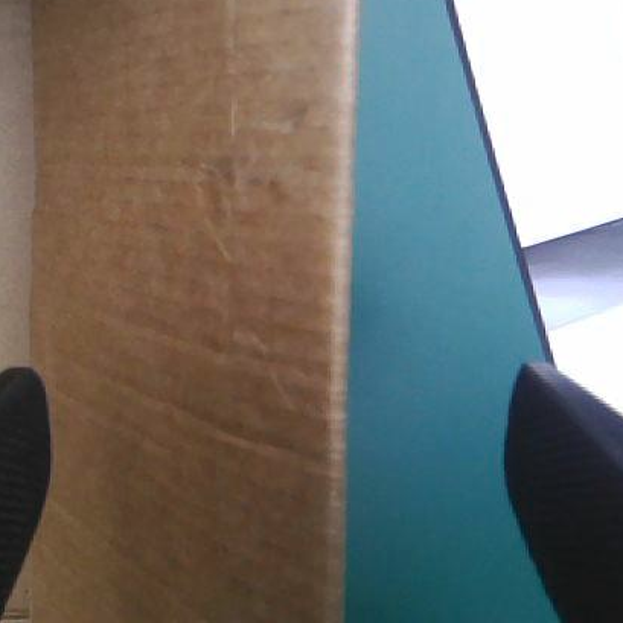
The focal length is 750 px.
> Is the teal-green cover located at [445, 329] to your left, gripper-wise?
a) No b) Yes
a
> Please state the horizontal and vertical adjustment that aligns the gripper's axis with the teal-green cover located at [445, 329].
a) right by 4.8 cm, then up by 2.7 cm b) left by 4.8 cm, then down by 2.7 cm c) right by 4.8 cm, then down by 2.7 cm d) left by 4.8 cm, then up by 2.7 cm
c
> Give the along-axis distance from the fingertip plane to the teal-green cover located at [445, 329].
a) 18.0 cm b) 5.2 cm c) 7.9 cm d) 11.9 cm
c
